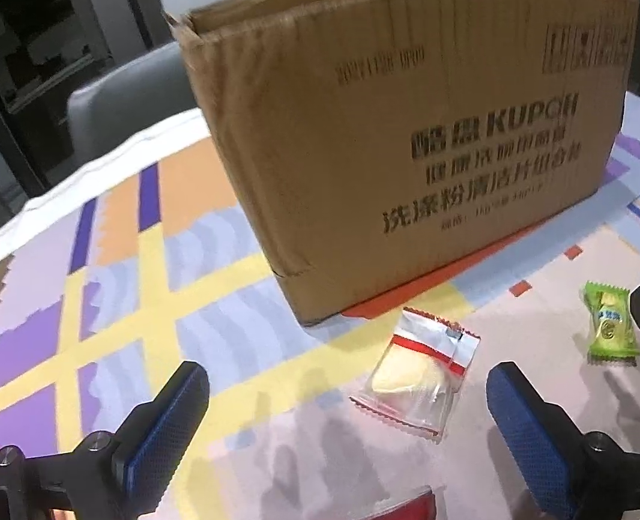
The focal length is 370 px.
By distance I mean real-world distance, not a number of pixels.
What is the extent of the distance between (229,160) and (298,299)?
0.266 feet

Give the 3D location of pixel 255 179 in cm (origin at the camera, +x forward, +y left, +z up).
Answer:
(12.5, 2.3, 2.8)

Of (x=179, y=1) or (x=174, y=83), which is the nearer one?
(x=174, y=83)

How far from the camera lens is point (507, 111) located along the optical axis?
5.37 inches

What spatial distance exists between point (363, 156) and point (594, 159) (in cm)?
16.8

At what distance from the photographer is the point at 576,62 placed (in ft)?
0.412

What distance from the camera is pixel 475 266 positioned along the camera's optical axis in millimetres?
200

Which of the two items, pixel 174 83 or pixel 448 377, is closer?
pixel 448 377

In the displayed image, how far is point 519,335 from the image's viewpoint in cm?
16.5

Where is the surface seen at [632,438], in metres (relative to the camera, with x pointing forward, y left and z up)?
(0.111, -0.144, -0.084)

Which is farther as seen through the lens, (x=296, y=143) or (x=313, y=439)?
(x=313, y=439)

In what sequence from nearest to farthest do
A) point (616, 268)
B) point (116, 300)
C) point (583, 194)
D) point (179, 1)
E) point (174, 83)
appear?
point (616, 268) < point (583, 194) < point (116, 300) < point (174, 83) < point (179, 1)

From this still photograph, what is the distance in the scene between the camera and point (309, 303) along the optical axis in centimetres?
18.2

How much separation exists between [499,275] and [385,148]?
11.1 cm

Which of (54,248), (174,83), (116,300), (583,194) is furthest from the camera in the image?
(174,83)

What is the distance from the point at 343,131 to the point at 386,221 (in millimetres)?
51

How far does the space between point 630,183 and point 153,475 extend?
0.343 m

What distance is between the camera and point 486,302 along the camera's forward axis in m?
0.184

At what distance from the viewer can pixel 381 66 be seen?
0.357 feet

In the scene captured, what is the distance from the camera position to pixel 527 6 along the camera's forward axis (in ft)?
0.334

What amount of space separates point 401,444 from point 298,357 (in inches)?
2.74

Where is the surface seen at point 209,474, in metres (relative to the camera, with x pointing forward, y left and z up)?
(0.153, 0.055, -0.103)

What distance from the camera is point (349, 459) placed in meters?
0.147
